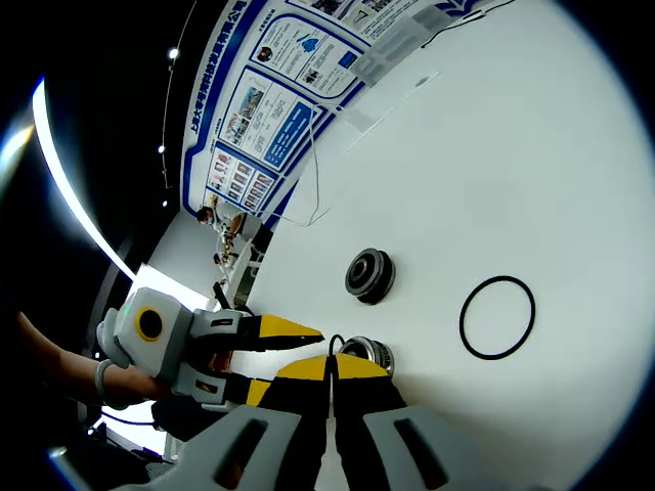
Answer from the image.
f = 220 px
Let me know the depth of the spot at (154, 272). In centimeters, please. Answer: 338.0 centimeters
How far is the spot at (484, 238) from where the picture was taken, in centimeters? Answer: 10.8 centimeters
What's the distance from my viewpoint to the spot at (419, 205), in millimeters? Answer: 178 millimeters
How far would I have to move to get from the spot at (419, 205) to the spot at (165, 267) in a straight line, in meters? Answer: 4.859 meters
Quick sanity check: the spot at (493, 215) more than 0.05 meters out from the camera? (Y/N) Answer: Y
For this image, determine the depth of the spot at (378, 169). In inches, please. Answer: 11.4 inches
